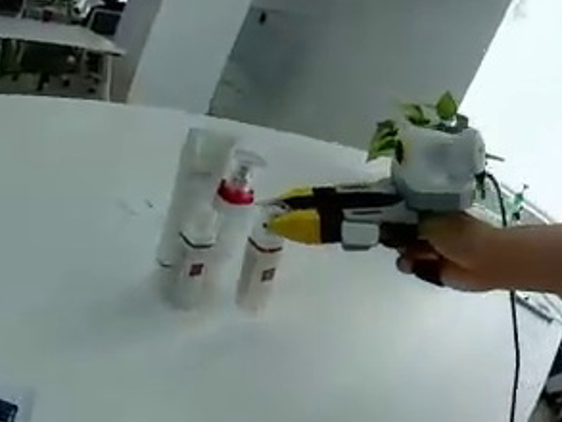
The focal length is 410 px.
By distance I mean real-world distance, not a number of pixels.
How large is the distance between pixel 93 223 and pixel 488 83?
2.516 meters

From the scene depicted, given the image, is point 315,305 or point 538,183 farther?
point 538,183

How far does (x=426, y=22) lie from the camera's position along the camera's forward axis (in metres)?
2.511

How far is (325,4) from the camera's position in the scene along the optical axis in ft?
10.044

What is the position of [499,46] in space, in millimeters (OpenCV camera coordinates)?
(1393, -1109, 2208)

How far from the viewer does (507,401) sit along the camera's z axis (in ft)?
1.589

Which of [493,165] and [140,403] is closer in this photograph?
[140,403]

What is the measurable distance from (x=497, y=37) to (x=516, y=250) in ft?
8.231

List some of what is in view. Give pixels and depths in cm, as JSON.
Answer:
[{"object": "white table", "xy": [43, 215], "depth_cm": 46.4}]

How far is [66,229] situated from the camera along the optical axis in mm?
460

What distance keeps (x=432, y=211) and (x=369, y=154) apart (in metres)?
1.010

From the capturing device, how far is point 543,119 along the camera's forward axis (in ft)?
6.699

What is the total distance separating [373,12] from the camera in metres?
2.786

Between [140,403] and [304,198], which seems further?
[304,198]

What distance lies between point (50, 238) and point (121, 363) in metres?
0.202

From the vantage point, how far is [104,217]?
20.49 inches

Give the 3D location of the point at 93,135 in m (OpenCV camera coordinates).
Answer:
(-0.389, -0.167, 0.774)

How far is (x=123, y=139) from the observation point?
81.5cm
